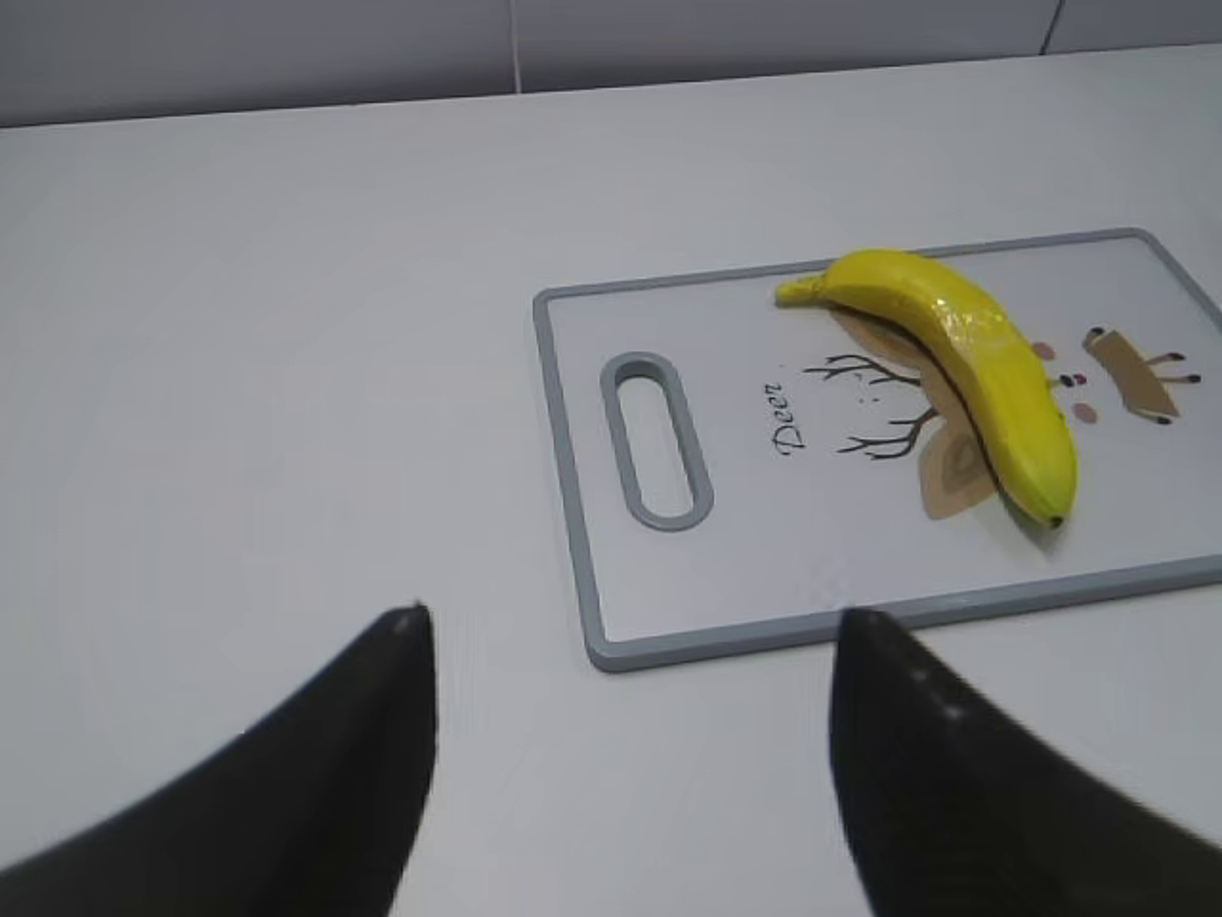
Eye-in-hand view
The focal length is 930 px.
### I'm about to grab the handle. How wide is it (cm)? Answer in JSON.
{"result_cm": 4.0}

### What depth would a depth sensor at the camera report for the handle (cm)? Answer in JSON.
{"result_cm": 47.6}

